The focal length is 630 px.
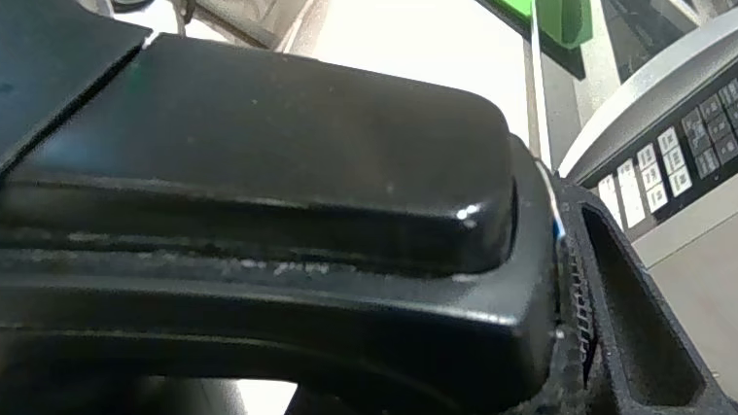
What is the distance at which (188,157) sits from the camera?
0.208 feet

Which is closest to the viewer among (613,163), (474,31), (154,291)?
(154,291)

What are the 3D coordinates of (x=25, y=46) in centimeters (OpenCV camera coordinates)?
(-3.7, -1.7, 7.3)

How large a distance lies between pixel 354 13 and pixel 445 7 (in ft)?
0.517

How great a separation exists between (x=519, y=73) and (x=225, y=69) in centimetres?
69.8

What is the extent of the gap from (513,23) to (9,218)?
2.656 ft

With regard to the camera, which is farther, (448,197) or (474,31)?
(474,31)

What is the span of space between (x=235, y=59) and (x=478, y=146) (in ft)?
0.107

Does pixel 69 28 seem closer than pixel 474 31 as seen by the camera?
Yes

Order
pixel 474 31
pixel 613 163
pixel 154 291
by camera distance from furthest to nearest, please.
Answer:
pixel 474 31, pixel 613 163, pixel 154 291

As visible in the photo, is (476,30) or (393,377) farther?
(476,30)

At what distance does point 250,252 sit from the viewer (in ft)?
0.203

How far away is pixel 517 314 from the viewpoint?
0.192ft

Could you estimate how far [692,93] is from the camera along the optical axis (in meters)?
0.453

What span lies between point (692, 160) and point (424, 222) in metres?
0.422

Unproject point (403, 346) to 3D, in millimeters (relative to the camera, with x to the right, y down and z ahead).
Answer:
(3, 13, 60)

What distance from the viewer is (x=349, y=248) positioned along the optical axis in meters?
0.062

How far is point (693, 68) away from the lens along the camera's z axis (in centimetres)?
44.4

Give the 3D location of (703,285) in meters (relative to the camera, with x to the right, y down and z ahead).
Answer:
(0.248, 0.058, 0.439)

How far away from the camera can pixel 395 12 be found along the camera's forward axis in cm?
66.3

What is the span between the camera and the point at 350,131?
0.071 m

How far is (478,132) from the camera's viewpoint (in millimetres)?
73
